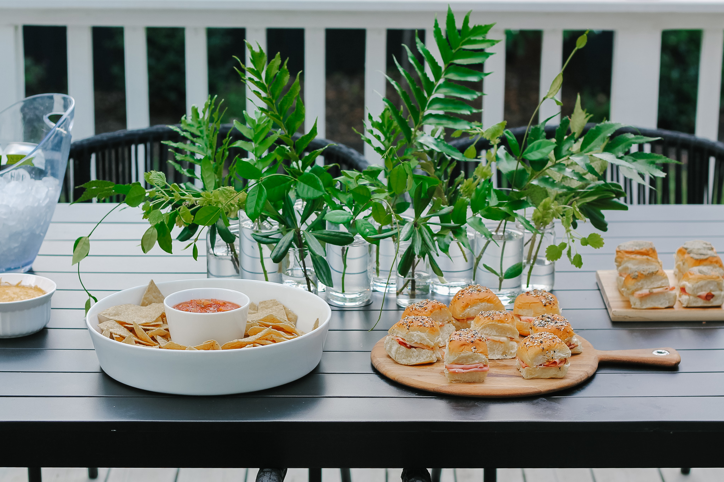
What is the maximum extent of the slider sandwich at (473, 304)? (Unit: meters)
About 0.07 m.
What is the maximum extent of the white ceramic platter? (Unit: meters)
About 0.30 m.
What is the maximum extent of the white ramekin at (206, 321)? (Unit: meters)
About 0.11 m.
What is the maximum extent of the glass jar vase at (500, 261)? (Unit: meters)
About 0.13 m.
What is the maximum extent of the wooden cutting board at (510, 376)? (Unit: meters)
About 0.41 m.
